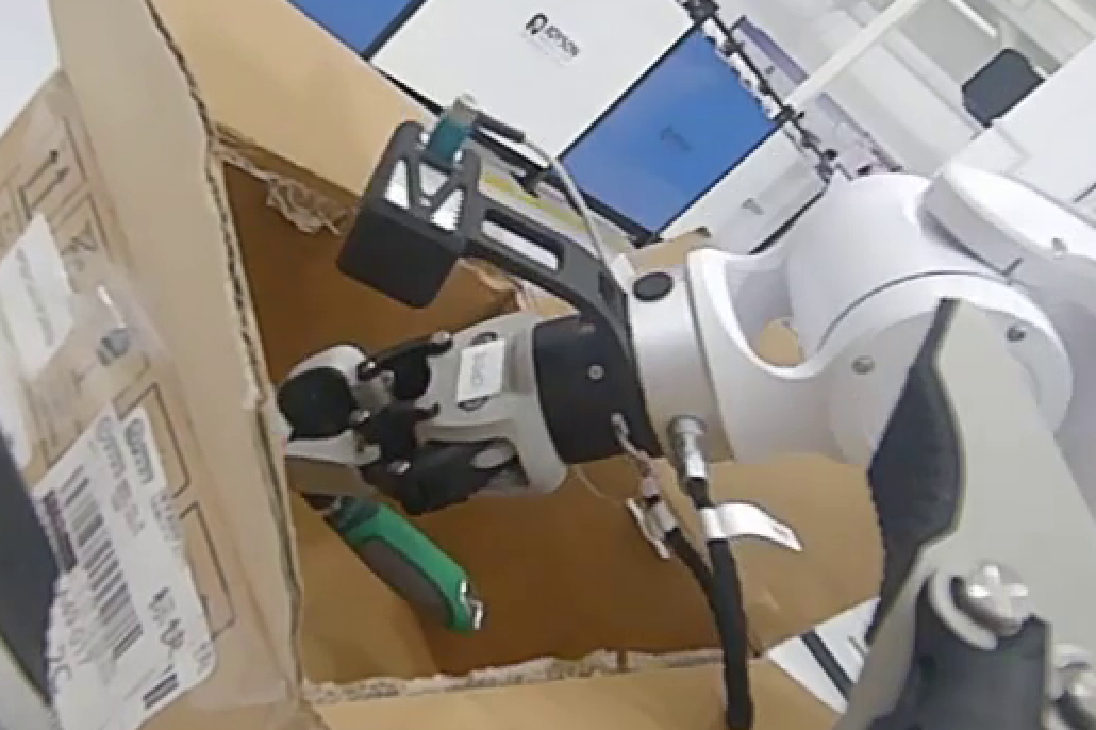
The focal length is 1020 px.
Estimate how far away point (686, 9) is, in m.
4.075
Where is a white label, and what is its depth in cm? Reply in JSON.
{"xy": [126, 631], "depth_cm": 25.4}
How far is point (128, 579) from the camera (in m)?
0.257
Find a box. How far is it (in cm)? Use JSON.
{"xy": [137, 247], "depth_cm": 27.9}
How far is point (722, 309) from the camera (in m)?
0.344
